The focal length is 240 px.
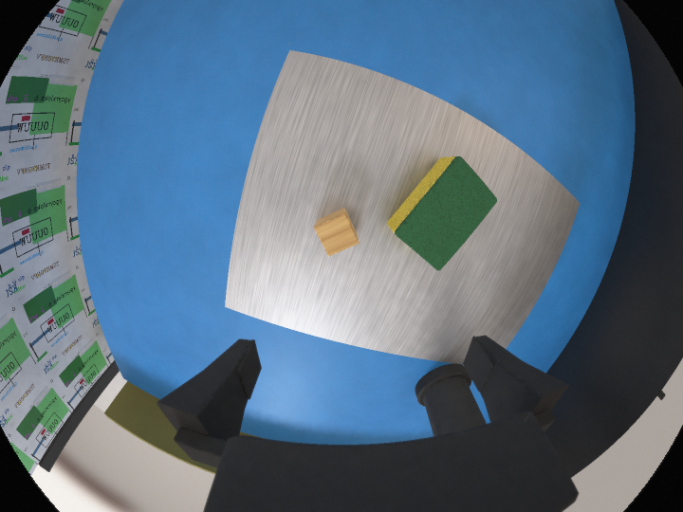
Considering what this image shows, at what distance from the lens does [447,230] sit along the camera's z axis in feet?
0.61

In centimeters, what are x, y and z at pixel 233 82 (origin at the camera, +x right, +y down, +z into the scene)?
(-10.6, -17.2, 17.3)

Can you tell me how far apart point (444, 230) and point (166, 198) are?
29.0 cm

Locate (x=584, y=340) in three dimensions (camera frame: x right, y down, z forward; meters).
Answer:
(0.473, 0.165, 0.263)

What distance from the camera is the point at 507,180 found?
0.677 ft

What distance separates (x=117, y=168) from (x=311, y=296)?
0.31 meters

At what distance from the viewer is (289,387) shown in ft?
1.02

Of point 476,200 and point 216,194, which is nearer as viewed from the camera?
point 476,200

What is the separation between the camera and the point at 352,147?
7.88 inches

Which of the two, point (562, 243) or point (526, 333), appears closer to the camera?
point (562, 243)

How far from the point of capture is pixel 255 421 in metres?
0.36

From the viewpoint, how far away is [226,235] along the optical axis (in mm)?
229

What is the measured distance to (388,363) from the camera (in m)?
0.29

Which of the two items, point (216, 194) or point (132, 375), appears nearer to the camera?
point (216, 194)

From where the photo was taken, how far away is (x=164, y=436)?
0.31 m

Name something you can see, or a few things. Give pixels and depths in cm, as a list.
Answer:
- sponge (443, 210): 18.0 cm
- cube (336, 232): 19.9 cm

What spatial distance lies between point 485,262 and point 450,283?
50 mm

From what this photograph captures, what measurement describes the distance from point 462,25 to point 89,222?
56.7 centimetres
